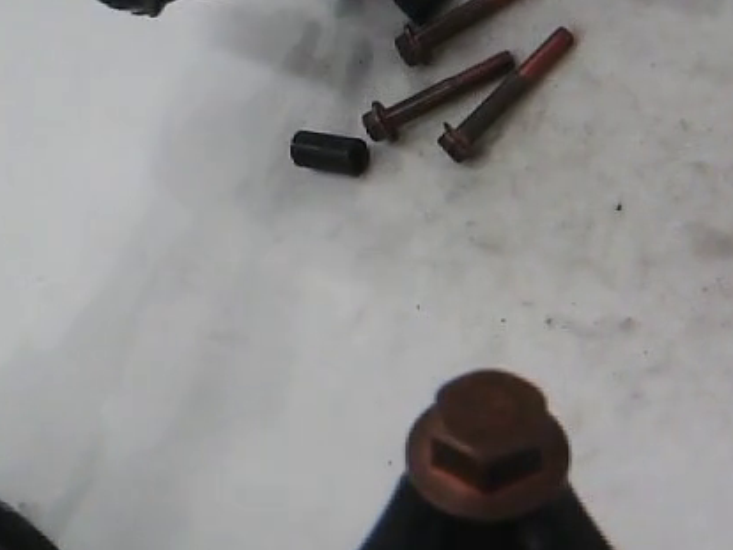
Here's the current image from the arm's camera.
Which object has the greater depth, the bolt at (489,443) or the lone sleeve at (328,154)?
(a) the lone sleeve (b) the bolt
(a)
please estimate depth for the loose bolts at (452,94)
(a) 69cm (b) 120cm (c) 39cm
(c)
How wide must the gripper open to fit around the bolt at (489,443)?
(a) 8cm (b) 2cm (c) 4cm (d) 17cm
(b)
